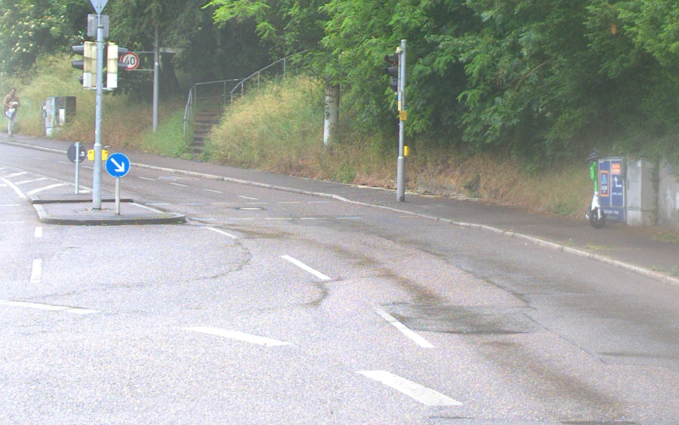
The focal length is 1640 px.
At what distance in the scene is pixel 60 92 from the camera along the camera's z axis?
209 feet

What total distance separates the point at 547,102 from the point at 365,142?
409 inches

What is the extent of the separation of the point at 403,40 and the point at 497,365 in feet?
74.9

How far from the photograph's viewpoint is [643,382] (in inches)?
446

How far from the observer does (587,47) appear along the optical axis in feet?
85.7

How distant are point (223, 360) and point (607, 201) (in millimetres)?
17466

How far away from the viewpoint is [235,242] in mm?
23816

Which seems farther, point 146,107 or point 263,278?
point 146,107

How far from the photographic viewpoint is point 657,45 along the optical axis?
2359cm

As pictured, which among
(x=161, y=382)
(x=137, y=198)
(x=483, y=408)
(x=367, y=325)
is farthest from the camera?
(x=137, y=198)

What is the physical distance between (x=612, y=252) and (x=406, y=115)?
16.9 meters

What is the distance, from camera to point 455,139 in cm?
3632

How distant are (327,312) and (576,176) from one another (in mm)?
16365

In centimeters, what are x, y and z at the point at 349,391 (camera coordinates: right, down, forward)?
(6, 116, 1068)

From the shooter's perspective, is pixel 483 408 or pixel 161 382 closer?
pixel 483 408

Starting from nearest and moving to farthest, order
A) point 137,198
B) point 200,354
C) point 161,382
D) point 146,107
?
1. point 161,382
2. point 200,354
3. point 137,198
4. point 146,107

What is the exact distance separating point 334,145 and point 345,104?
122 centimetres

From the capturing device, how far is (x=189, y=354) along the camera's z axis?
40.7 ft

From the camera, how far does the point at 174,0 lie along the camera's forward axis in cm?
5142

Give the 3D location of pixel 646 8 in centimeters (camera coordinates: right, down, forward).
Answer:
(448, -294, 2377)

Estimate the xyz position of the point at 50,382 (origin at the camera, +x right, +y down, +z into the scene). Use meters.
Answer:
(-1.95, 1.14, 11.08)

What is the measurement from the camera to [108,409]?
10.1 meters

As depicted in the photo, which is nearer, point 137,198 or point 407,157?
point 137,198
